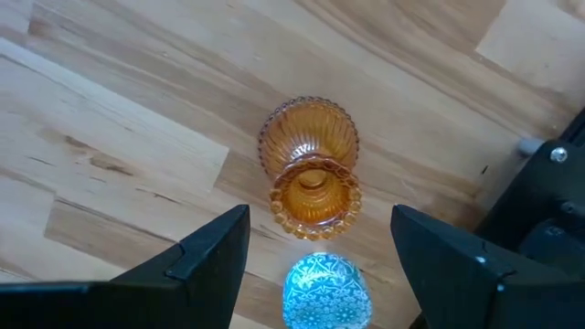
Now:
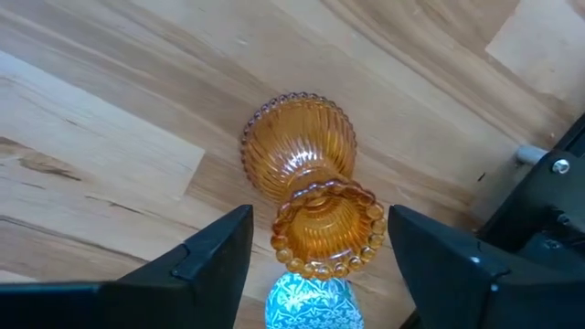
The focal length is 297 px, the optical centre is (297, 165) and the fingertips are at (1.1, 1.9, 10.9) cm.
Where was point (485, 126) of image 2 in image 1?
[485, 121]
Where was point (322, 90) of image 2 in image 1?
[326, 94]
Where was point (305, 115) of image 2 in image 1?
[310, 115]
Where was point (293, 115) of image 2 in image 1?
[299, 115]
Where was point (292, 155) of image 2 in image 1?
[298, 148]
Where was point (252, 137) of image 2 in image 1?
[266, 135]
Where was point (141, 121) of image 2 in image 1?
[179, 126]
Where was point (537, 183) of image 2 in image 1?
[535, 172]
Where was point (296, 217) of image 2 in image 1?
[290, 189]
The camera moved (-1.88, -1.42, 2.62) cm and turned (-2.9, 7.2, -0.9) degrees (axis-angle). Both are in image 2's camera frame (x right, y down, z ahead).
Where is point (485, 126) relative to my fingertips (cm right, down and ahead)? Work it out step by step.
Match in image 1: (485, 121)
Lens distortion: small
Without the rotation = (485, 121) rotated by (2.9, -7.2, 0.9) degrees = (438, 112)
Shift in x = 438 - 485 = -47 px
Pixels from centre = 438 - 297 = 141 px
Depth = (focal length · move right - pixels from centre · move ahead) / shift = (297 · (-1.88) - 141 · 2.62) / (-47) = (-558.36 - 369.42) / (-47) = -927.78 / (-47) = 19.7 cm
Right of the camera = (x - centre x) · depth / focal length = (485 - 297) · 19.7 / 297 = 12.5 cm
Down from the camera = (y - centre y) · depth / focal length = (126 - 165) · 19.7 / 297 = -2.6 cm
From the fingertips = (right, down, depth) - fingertips = (12.5, -2.6, 19.7) - (1.1, 1.9, 10.9) = (11.4, -4.5, 8.8) cm
Would closing now pinch that exact spot? no
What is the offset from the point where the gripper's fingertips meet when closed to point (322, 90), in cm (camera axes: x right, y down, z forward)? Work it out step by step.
Match in image 1: (326, 94)
Lens distortion: small
Without the rotation = (326, 94) rotated by (2.9, -7.2, 0.9) degrees = (290, 78)
Shift in x = 290 - 322 = -32 px
Pixels from centre = 290 - 297 = -7 px
Depth = (focal length · move right - pixels from centre · move ahead) / shift = (297 · (-1.88) - (-7) · 2.62) / (-32) = (-558.36 - (-18.34)) / (-32) = -540.02 / (-32) = 16.9 cm
Right of the camera = (x - centre x) · depth / focal length = (322 - 297) · 16.9 / 297 = 1.4 cm
Down from the camera = (y - centre y) · depth / focal length = (90 - 165) · 16.9 / 297 = -4.3 cm
From the fingertips = (right, down, depth) - fingertips = (1.4, -4.3, 16.9) - (1.1, 1.9, 10.9) = (0.3, -6.2, 6.0) cm
Would closing now pinch that exact spot? no
